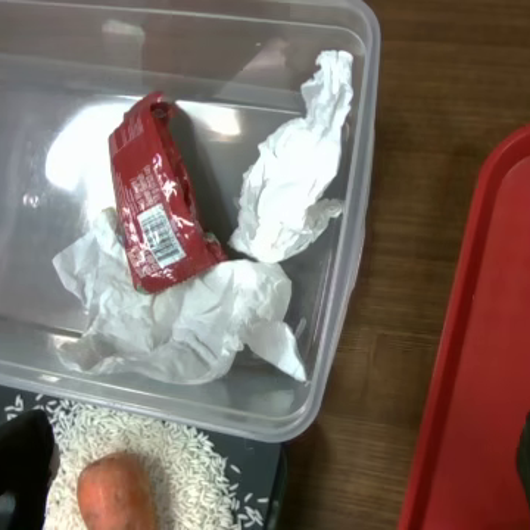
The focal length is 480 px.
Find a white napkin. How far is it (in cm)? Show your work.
Location: (281, 214)
Edges: (278, 261), (321, 53)
Size in the image = √((321 − 278)² + (261 − 53)²) = 212 px
Real size ≈ 10.8 cm
Distance = focal length × real size ÷ size in the image = 480 × 10.8 ÷ 212 = 24.5 cm
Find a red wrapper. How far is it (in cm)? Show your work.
Location: (170, 248)
Edges: (127, 112), (183, 280)
Size in the image = √((183 − 127)² + (280 − 112)²) = 177 px
Real size ≈ 10.6 cm
Distance = focal length × real size ÷ size in the image = 480 × 10.6 ÷ 177 = 28.7 cm
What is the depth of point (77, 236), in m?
0.309
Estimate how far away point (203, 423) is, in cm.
19.6
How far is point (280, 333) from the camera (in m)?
0.260
